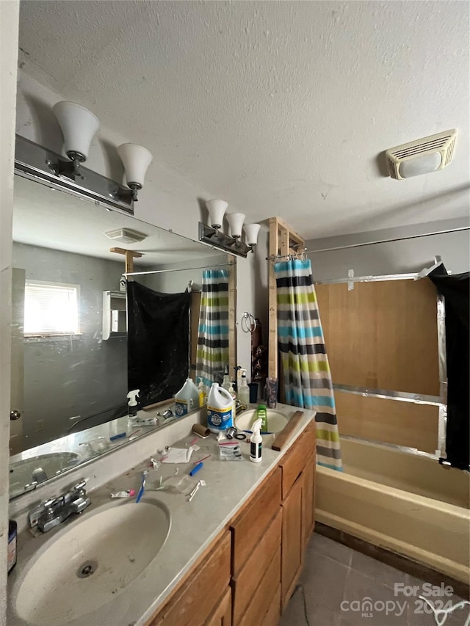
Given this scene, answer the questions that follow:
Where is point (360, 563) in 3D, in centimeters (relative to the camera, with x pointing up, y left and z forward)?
(-150, -75, 144)

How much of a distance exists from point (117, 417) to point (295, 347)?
128 centimetres

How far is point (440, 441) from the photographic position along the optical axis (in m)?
1.88

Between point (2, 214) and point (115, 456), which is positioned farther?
point (115, 456)

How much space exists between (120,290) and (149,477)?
30.2 inches

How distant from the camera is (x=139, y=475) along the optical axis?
3.14 ft

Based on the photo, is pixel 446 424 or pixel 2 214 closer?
pixel 2 214

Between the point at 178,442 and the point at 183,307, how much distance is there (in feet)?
2.34

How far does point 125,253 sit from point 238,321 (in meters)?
0.92

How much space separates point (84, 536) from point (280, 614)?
1021mm

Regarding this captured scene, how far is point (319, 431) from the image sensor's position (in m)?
1.80

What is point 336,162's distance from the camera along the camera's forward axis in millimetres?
1221

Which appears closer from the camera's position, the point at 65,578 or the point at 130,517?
the point at 65,578

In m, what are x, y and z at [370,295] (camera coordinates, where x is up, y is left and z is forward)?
(0.16, -1.23, 2.17)

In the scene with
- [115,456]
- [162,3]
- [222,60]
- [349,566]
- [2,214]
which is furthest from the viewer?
[349,566]

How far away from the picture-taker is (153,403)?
121 cm

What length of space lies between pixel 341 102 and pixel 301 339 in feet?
4.47

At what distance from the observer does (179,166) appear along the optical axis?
1.22 metres

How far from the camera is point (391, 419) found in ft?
6.73

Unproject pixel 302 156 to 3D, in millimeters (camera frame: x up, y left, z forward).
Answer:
(765, -328, 1175)

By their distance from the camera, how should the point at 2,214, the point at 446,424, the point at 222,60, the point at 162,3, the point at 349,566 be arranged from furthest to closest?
the point at 446,424 → the point at 349,566 → the point at 222,60 → the point at 162,3 → the point at 2,214

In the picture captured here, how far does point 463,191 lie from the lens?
4.99 feet

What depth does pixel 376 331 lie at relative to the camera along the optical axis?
2158 millimetres
